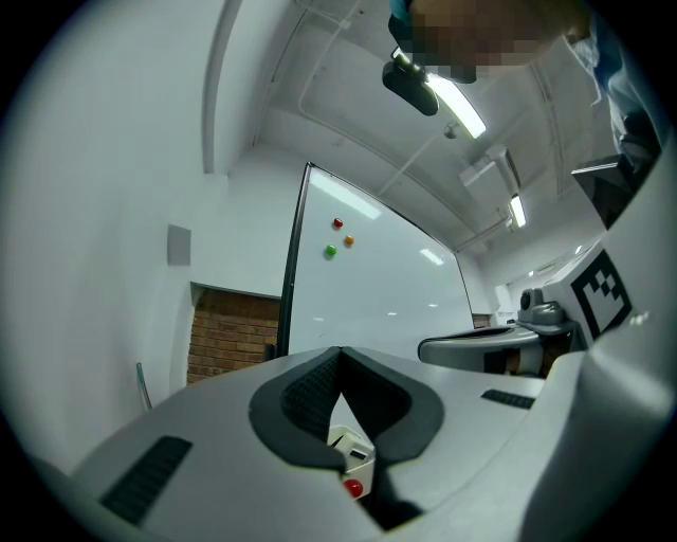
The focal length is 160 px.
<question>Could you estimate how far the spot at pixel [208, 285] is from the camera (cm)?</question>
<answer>~80 cm</answer>
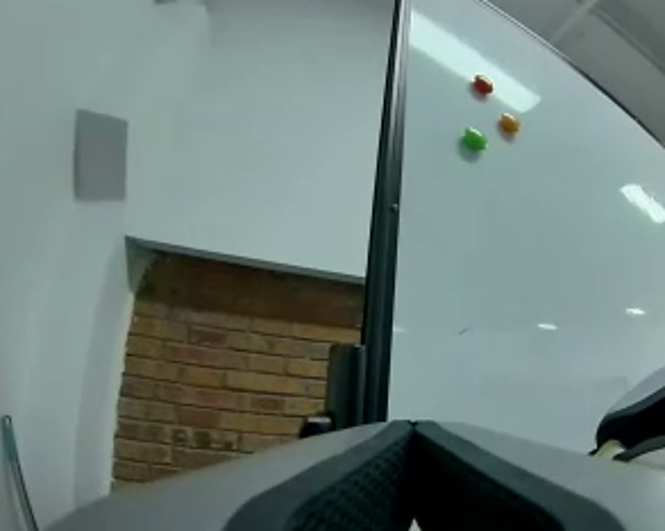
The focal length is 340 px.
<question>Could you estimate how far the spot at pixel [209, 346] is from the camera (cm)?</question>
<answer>~100 cm</answer>
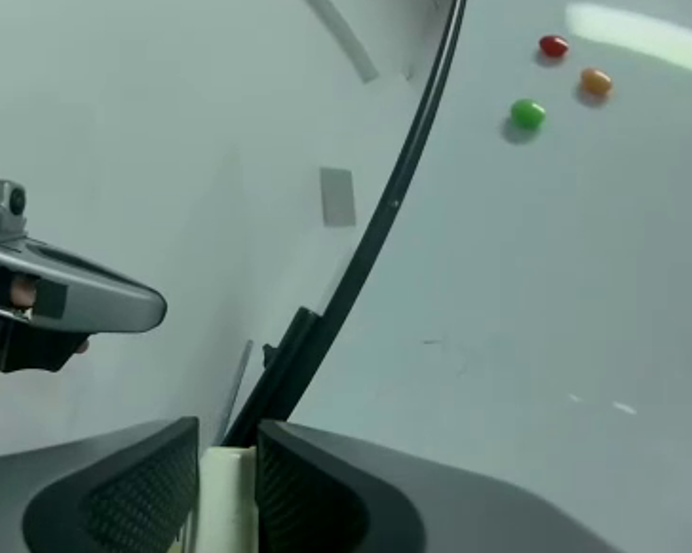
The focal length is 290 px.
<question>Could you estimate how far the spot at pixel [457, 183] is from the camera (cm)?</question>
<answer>~24 cm</answer>
